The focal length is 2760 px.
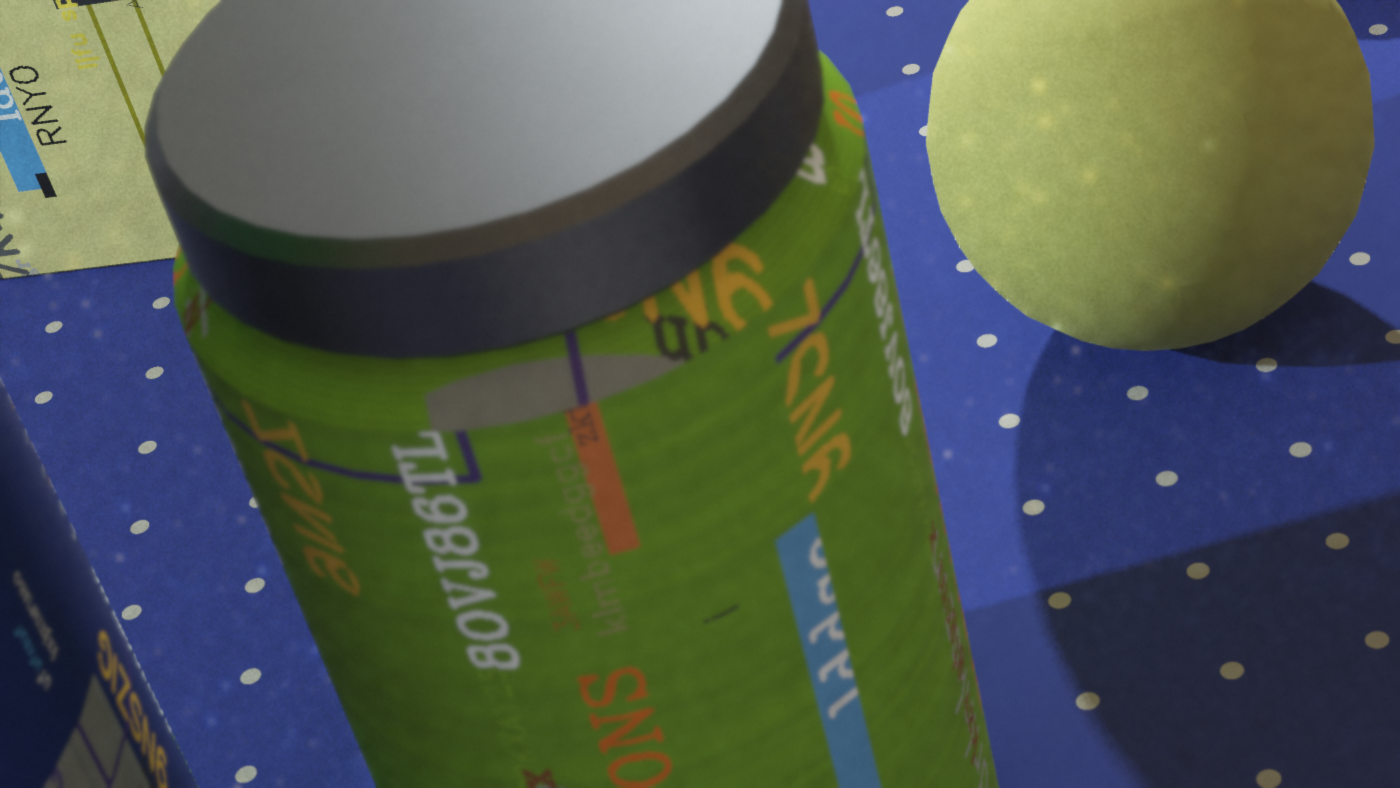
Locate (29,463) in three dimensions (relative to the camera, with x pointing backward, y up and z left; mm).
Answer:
(-279, -7, 68)

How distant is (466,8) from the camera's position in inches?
11.19

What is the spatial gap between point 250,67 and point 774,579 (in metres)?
0.076

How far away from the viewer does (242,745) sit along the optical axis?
40.5cm

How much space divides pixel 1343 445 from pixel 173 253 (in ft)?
0.710

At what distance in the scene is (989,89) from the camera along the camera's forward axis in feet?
1.302

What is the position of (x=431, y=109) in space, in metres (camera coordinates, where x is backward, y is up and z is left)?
(-0.271, 0.028, 0.026)

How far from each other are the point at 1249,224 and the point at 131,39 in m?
0.197

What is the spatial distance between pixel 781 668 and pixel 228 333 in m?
0.068

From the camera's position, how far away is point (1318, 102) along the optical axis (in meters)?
0.390

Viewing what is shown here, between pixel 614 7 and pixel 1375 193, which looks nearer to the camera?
pixel 614 7

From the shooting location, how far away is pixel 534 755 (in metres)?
0.295

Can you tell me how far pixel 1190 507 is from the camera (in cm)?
40.2

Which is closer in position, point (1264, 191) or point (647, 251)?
point (647, 251)

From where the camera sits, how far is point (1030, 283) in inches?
15.90

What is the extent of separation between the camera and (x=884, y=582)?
301mm

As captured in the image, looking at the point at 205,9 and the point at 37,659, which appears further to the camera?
the point at 205,9

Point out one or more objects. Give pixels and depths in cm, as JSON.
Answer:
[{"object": "ball", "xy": [1150, 158], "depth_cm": 38.5}]
